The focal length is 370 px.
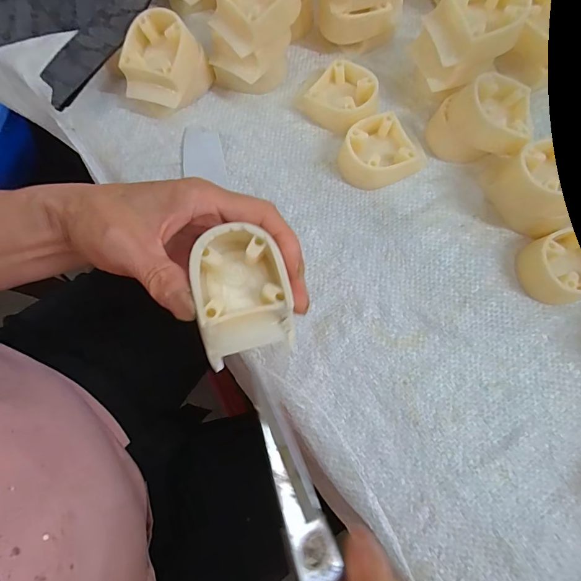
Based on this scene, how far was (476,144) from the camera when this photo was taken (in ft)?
0.865

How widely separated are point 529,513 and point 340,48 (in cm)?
35.9

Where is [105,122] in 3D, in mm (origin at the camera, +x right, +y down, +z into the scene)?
(-147, -133, 296)

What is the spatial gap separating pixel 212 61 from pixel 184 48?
0.026 metres

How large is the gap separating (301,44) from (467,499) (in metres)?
0.358

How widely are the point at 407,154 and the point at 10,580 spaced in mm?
327

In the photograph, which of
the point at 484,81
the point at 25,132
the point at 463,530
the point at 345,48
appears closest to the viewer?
the point at 463,530

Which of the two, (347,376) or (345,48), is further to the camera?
(345,48)

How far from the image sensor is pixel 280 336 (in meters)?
0.190

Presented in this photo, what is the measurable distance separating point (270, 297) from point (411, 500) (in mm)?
157

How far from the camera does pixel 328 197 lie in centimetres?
28.1

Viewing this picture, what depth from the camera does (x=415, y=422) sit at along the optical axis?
23.9cm

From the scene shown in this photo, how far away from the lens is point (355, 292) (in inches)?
10.27

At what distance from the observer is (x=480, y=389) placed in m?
0.244

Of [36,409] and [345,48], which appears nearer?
[36,409]

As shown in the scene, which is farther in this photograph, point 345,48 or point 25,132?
point 25,132

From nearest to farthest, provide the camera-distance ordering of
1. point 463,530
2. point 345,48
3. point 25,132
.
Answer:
point 463,530 < point 345,48 < point 25,132

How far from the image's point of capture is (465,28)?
0.806ft

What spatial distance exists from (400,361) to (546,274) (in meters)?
0.111

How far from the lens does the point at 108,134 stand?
0.294 m

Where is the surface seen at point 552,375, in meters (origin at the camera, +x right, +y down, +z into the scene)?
(0.172, 0.056, 0.244)

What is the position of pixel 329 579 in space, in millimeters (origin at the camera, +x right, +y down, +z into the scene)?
(15, 114, 147)

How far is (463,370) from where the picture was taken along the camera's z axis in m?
0.247
